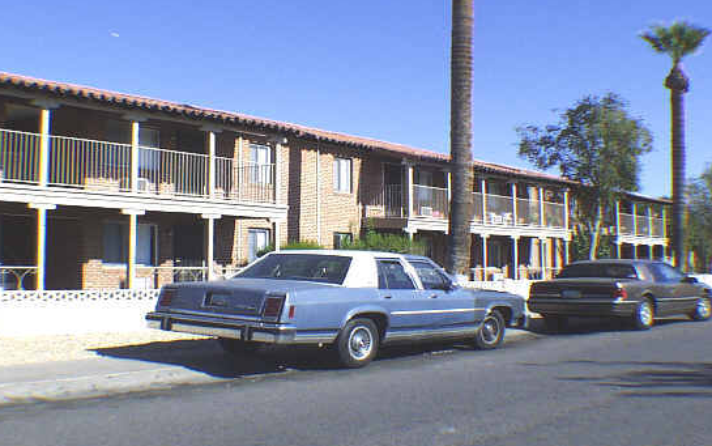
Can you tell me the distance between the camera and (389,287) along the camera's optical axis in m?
9.55

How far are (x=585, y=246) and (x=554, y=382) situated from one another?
26.7 metres

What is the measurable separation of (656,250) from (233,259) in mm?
34329

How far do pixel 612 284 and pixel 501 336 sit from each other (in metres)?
3.85

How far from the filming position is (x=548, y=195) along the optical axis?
3642 cm

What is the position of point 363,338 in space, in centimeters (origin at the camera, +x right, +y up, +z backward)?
(10, -145, -910)

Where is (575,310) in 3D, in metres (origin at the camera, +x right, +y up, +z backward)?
(4.36, -1.74, -14.38)

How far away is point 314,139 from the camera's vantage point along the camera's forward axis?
2312cm

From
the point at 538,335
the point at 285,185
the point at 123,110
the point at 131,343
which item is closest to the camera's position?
the point at 131,343

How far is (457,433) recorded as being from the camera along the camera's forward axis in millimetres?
5664

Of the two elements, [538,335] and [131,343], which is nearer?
[131,343]

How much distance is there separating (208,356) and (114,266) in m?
10.6

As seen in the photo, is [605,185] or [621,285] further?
[605,185]

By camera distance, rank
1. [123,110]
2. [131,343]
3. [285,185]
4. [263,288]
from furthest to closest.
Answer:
[285,185], [123,110], [131,343], [263,288]

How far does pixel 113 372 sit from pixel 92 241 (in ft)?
38.3

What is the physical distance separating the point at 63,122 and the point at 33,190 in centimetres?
346

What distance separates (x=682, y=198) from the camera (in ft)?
102

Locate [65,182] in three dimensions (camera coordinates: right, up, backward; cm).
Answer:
(-728, 102, -1792)

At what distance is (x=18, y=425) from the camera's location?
5.93 m

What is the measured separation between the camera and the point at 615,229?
3384 cm

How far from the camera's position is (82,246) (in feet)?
61.8

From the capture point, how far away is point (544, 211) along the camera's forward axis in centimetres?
3268

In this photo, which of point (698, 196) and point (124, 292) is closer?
point (124, 292)
